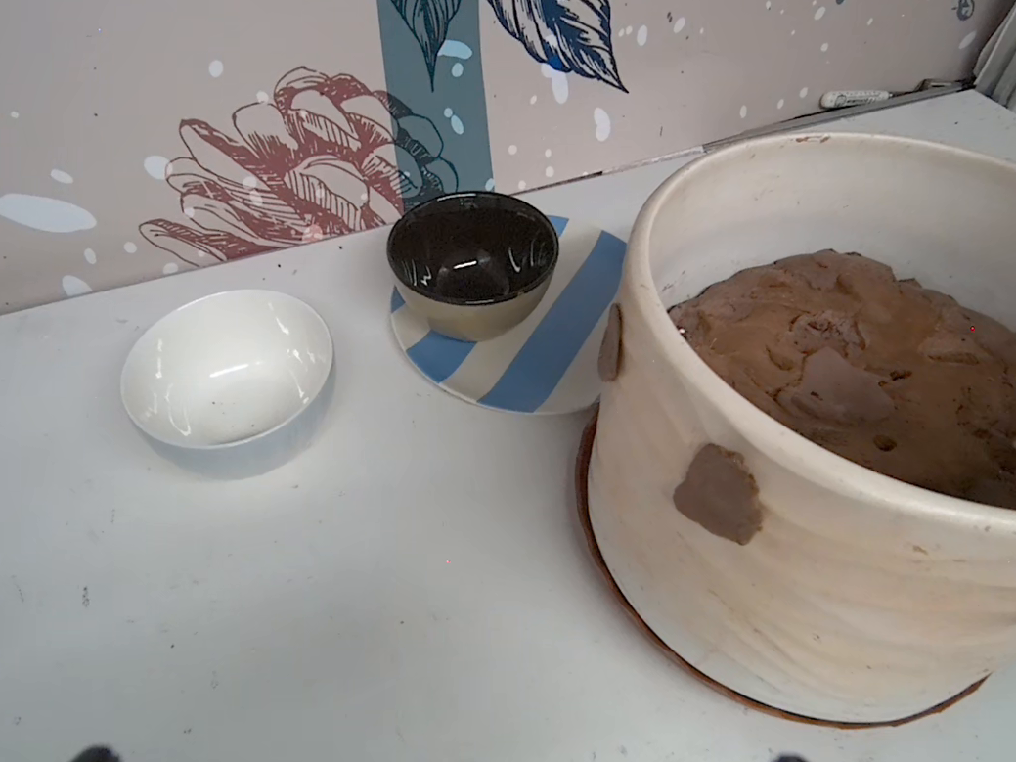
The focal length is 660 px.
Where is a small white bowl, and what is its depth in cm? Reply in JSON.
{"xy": [227, 369], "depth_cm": 41.8}
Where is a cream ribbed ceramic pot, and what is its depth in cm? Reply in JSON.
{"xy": [885, 585], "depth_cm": 19.8}
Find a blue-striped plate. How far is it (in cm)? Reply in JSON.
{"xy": [527, 369], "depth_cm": 44.3}
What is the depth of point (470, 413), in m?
0.426
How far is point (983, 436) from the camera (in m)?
0.265
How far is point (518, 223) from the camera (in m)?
0.457
